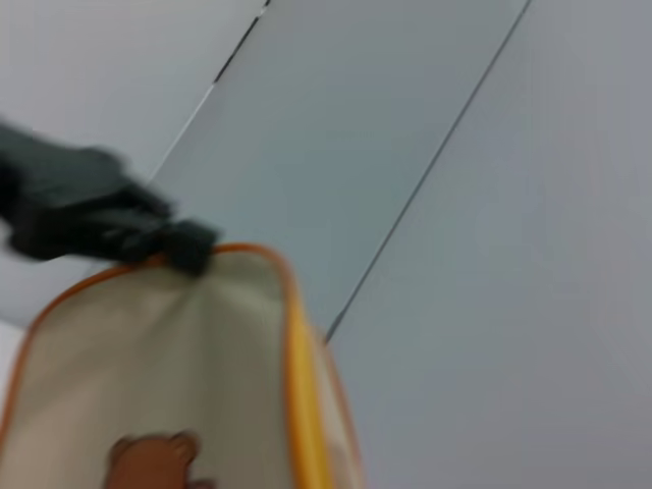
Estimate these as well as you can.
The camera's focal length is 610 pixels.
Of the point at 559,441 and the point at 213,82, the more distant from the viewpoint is the point at 213,82.
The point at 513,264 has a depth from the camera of 54 cm.
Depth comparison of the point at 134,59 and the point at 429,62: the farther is the point at 134,59.
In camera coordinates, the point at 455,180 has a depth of 61 cm.
